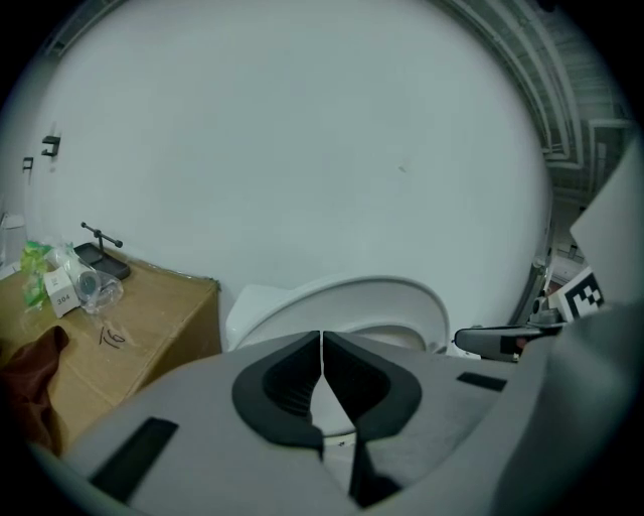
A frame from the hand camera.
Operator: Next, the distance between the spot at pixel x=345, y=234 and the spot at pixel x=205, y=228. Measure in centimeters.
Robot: 32.6
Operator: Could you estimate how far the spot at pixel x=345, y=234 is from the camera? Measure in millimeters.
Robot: 354
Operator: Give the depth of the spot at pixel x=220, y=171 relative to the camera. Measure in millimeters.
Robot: 268
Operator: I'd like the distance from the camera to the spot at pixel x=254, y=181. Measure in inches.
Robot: 11.4
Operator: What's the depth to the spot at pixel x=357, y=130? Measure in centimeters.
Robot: 28.7
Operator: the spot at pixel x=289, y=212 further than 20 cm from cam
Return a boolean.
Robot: true
